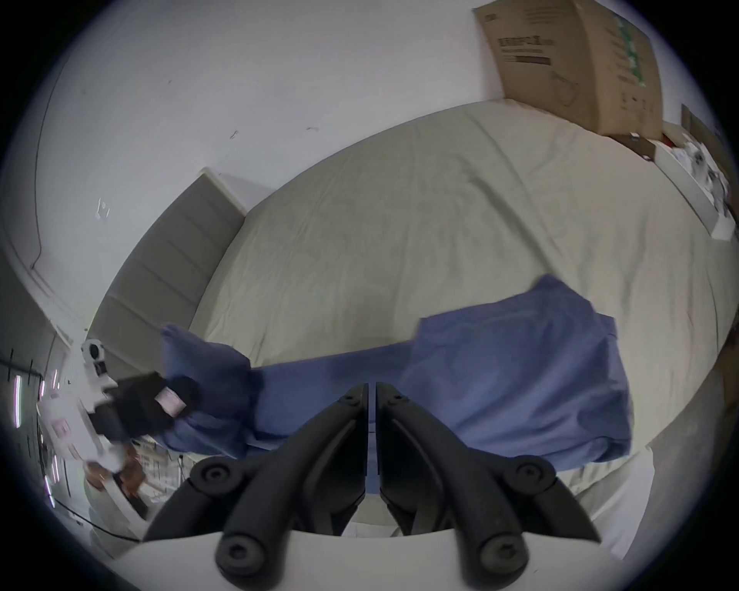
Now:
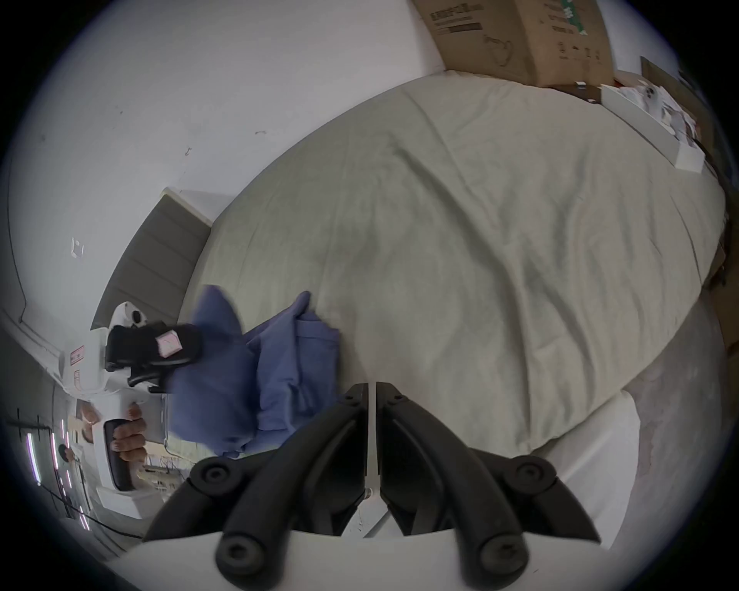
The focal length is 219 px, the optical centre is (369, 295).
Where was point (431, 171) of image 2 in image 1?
[513, 211]
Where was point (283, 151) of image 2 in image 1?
[333, 153]
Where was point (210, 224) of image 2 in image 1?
[245, 213]
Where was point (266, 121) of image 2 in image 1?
[321, 119]
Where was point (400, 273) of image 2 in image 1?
[487, 317]
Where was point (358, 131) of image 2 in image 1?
[422, 147]
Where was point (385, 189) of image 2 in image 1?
[464, 220]
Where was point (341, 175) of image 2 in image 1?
[409, 192]
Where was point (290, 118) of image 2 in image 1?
[345, 120]
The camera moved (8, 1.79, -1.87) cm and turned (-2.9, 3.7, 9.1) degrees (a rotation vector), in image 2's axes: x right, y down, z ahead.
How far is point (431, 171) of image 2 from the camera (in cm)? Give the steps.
Same point in image 1: (513, 211)
Lens distortion: too large to triangulate
Estimated depth ≈ 29.0 cm
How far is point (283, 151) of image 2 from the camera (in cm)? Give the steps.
Same point in image 1: (333, 153)
Lens distortion: too large to triangulate
Estimated depth ≈ 86.6 cm
